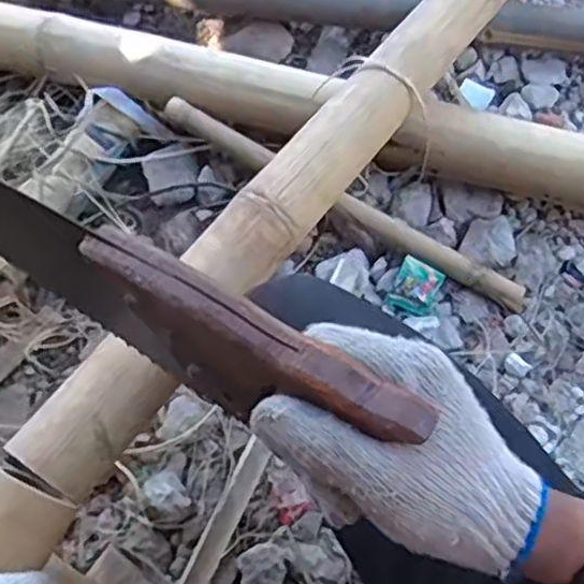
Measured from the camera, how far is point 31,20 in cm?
98.6

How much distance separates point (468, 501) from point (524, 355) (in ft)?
2.04

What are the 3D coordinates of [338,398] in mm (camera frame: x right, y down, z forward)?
(21, 44, 294)

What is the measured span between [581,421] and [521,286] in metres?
0.19

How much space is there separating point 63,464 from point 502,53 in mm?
807

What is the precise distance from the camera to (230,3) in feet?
3.58

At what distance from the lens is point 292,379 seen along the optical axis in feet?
0.99

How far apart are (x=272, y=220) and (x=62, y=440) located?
0.923 ft

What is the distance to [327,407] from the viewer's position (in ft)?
0.98

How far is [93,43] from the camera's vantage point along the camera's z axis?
0.99 m

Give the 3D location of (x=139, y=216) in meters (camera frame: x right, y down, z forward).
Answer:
(-0.191, -0.097, 0.989)

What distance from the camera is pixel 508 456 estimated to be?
320 mm

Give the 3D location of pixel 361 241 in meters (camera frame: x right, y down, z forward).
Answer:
(0.098, -0.066, 0.953)

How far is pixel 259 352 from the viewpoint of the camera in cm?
30.5

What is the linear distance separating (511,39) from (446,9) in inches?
9.36

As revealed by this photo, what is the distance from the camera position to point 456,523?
0.29 metres

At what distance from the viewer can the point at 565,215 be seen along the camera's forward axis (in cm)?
93.2
